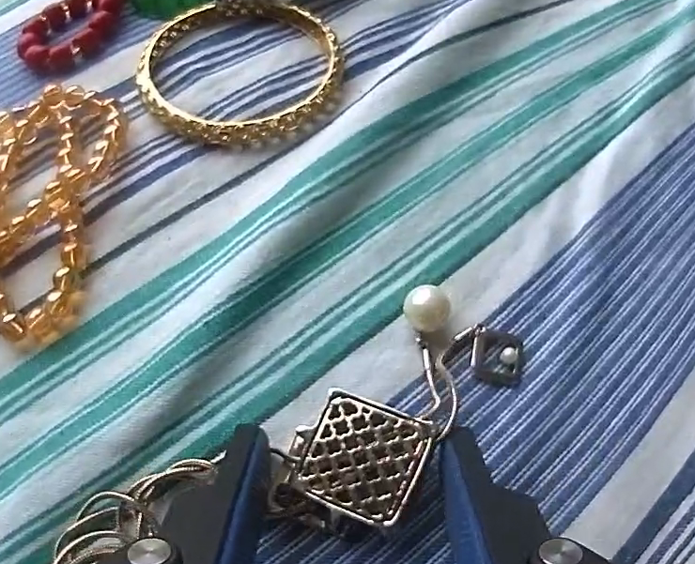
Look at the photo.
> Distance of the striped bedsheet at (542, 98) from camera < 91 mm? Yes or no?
No
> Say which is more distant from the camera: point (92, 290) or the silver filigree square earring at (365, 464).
Point (92, 290)
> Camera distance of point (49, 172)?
154 mm
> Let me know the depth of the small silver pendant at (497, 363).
139 mm
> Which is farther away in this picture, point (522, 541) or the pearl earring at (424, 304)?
The pearl earring at (424, 304)
